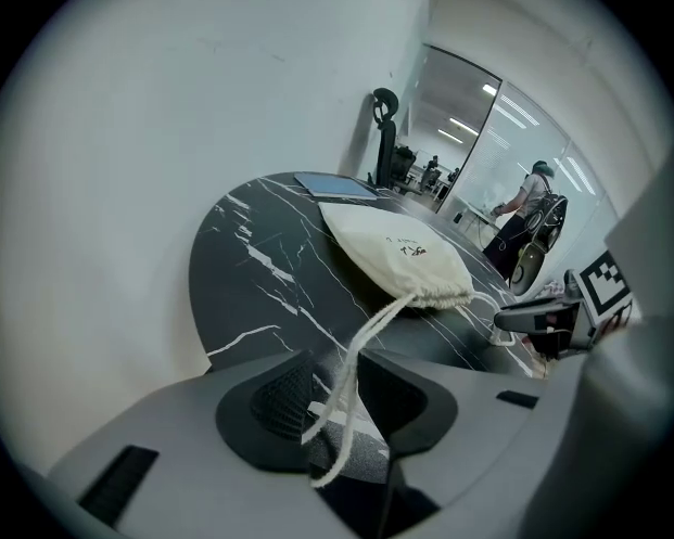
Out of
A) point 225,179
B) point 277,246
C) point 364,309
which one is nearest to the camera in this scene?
point 364,309

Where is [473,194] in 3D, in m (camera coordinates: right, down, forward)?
(1.751, -0.955, 1.626)

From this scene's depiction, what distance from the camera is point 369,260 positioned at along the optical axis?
0.174 meters

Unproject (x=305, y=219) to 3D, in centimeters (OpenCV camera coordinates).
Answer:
(-5.5, -8.7, 27.5)

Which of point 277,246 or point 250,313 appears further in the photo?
point 277,246

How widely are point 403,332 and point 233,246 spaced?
8.95 inches

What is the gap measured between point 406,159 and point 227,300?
393.1 centimetres

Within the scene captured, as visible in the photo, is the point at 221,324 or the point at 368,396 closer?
the point at 368,396

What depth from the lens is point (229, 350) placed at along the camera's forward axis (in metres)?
0.107

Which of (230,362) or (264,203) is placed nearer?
(230,362)

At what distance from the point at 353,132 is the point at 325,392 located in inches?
41.43

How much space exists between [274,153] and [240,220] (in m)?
0.277

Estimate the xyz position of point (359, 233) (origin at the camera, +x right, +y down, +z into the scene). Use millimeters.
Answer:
(29, -46, 205)

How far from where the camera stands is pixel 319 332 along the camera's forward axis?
0.144 m

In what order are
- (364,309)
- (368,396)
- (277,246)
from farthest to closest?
1. (277,246)
2. (364,309)
3. (368,396)

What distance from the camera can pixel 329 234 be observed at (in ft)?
0.843

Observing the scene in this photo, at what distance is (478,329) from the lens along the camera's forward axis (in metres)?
0.204

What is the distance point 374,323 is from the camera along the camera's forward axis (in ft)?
0.529

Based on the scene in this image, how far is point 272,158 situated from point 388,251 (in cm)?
41.2

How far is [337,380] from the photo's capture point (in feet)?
0.387

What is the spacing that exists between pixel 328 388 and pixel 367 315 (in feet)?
0.280

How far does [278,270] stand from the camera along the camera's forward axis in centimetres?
18.0

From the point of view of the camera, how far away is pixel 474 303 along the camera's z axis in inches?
9.84
